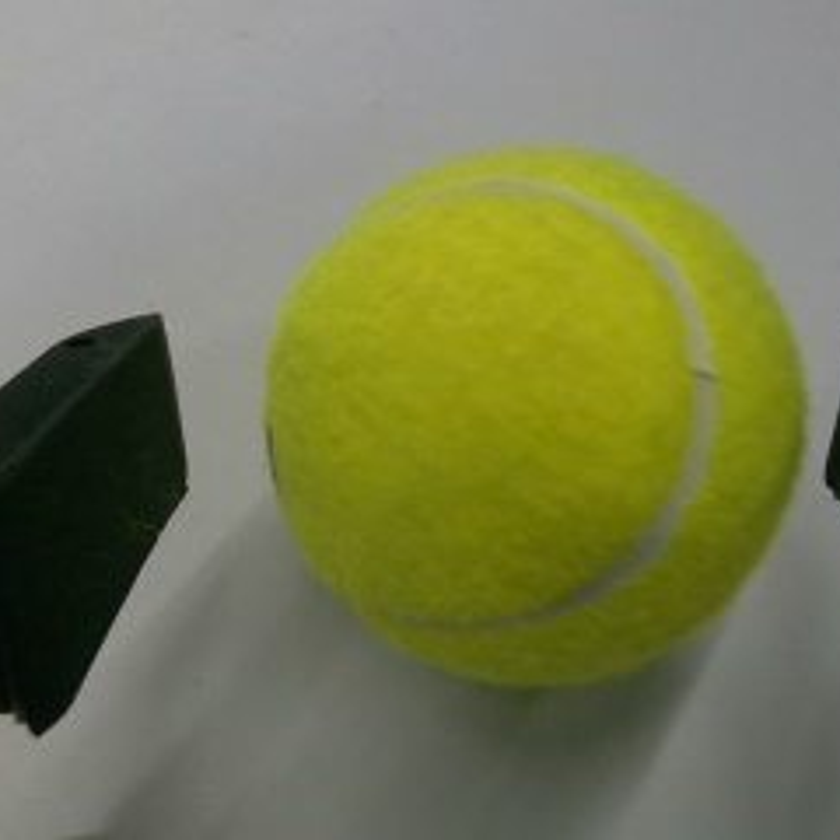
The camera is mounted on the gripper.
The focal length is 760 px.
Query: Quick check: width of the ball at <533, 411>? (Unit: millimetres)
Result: From the image, the width of the ball at <533, 411> is estimated at 57 millimetres.
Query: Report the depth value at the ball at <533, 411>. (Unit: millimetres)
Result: The distance from the camera to the ball at <533, 411> is 68 millimetres.
